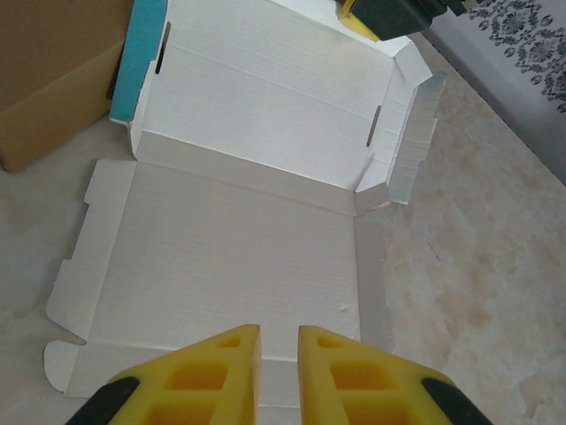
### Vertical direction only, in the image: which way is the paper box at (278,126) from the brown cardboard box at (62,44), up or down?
Down.

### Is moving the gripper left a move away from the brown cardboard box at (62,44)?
No.

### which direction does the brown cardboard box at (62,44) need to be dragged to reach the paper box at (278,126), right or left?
Right.

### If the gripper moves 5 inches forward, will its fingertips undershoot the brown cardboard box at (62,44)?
Yes.

